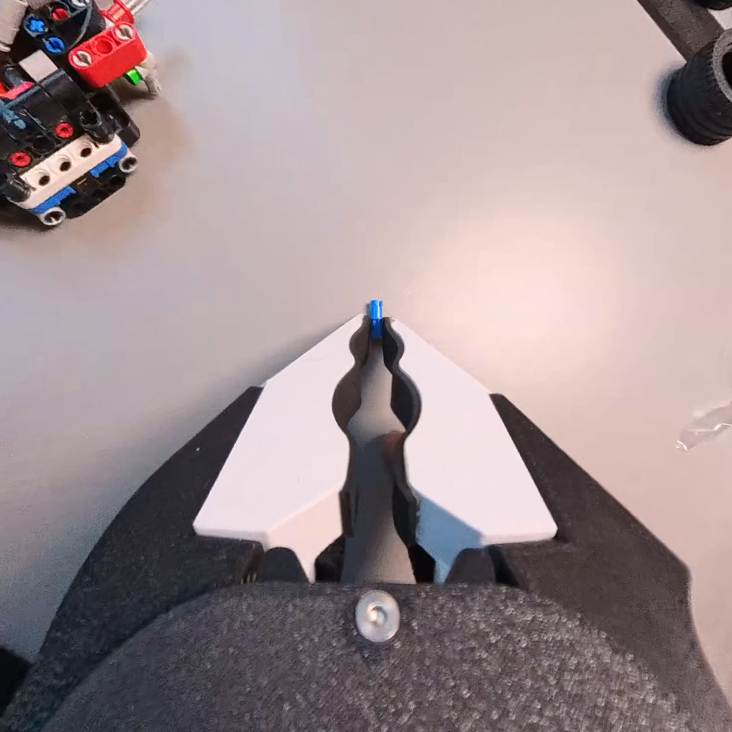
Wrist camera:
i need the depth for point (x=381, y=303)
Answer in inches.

6 in.

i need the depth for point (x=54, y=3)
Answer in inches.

5 in.

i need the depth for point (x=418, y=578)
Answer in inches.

6 in.

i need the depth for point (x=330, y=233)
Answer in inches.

6 in.

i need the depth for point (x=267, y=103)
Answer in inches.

6 in.

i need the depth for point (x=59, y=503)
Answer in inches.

6 in.

